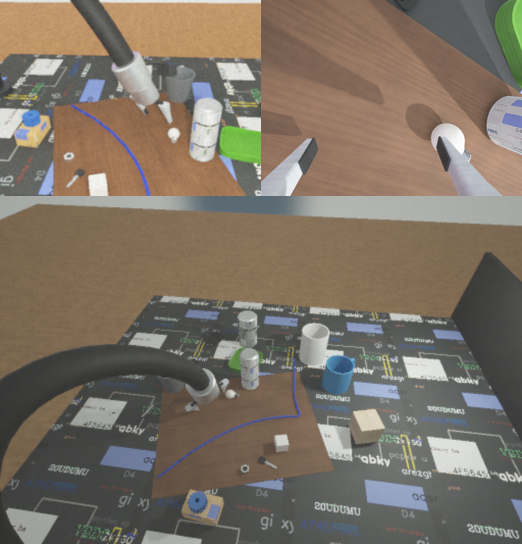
pixel x=328, y=31 camera depth = 0.105m.
Euclidean distance pixel x=405, y=13 to pixel x=468, y=153 = 0.131m.
the bulb at x=451, y=136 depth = 0.115m.
depth reading for pixel x=405, y=13 = 0.120m.
pixel x=427, y=90 distance to camera = 0.132m.
pixel x=298, y=37–the bulb at x=451, y=136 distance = 0.132m.
